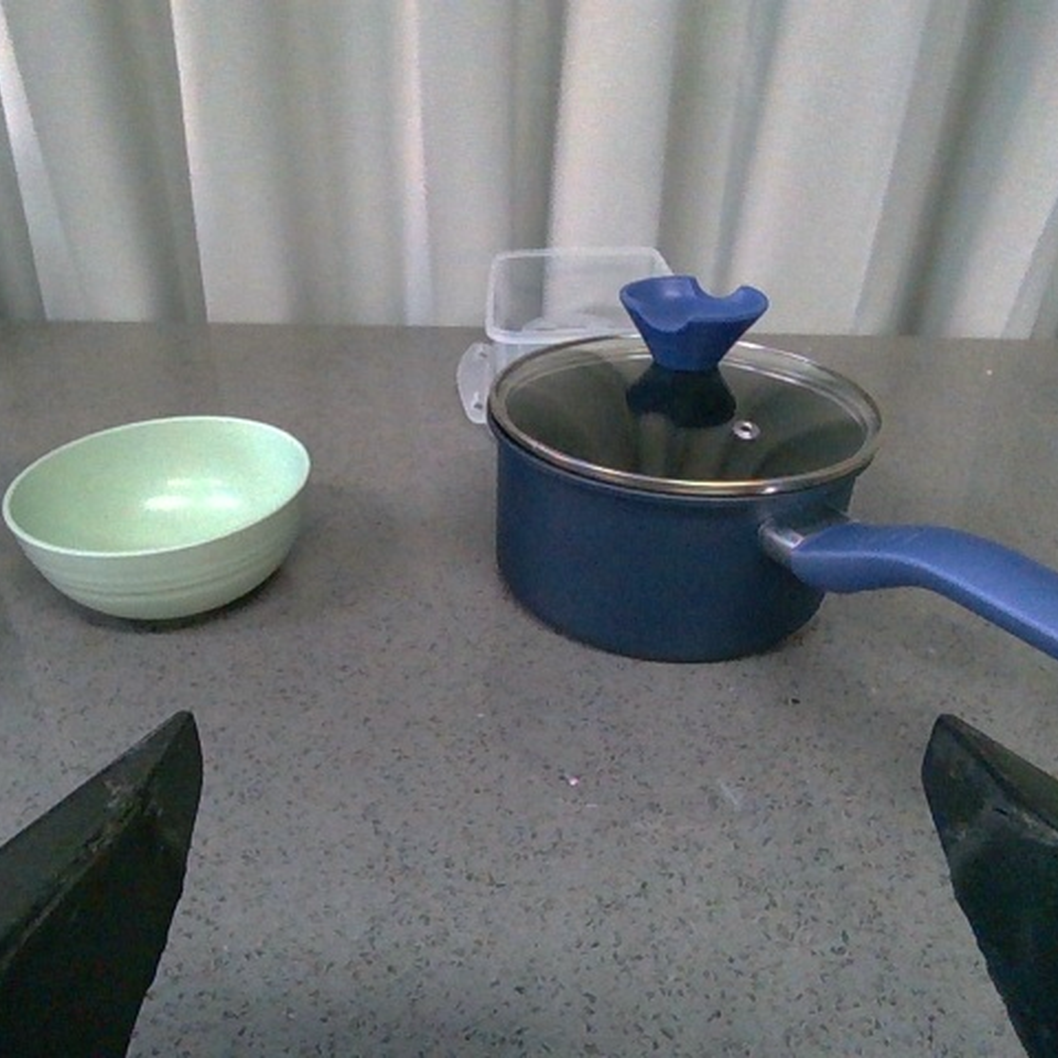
<question>would the green bowl at (159,510) be more than 7 cm across
Reply YES or NO.</question>
<answer>YES</answer>
<question>Tell me the distance from the viewpoint to the green bowl at (159,510). (in cm)</question>
<answer>45.2</answer>
